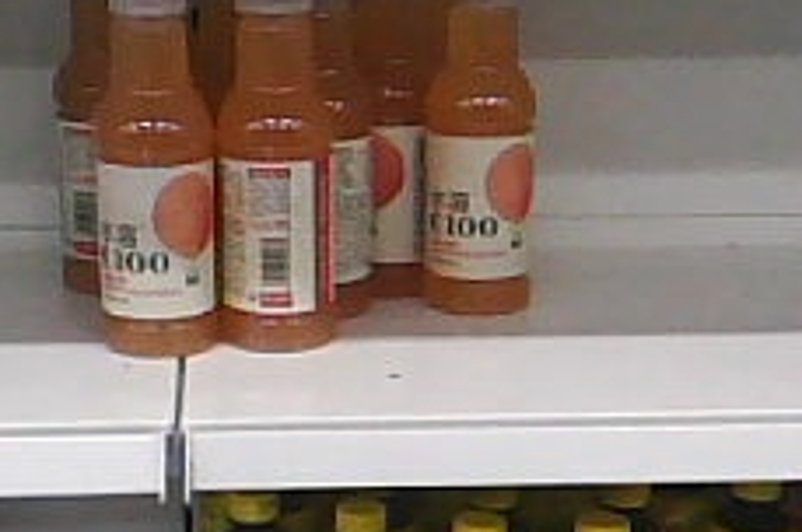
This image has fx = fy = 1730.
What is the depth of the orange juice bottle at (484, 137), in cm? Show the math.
Physical size ≈ 5.8 cm
Edges: (427, 136), (529, 139)
Size in the image = √((529 - 427)² + (139 - 136)²) = 102 px
Depth = focal length × physical size / size in the image = 1730 × 5.8 / 102 = 98.4 cm
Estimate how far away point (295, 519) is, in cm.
101.7
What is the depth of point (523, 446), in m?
0.853
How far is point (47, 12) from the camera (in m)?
1.105
